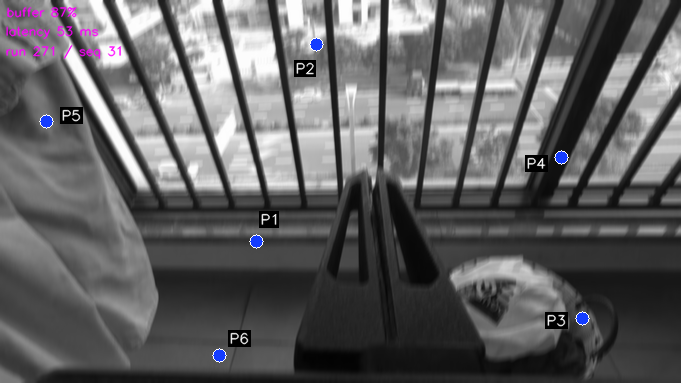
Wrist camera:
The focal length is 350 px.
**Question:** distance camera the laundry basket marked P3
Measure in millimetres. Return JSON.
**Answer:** {"answer_mm": 848}

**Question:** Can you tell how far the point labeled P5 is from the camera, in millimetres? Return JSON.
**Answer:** {"answer_mm": 531}

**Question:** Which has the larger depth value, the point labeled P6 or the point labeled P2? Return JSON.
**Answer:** {"answer": "point labeled P6"}

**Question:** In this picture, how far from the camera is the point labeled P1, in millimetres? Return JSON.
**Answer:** {"answer_mm": 1186}

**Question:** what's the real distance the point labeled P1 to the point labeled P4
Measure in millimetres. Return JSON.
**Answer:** {"answer_mm": 1000}

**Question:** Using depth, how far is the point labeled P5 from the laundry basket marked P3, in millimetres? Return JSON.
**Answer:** {"answer_mm": 1170}

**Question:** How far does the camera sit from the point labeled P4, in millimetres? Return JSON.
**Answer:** {"answer_mm": 1046}

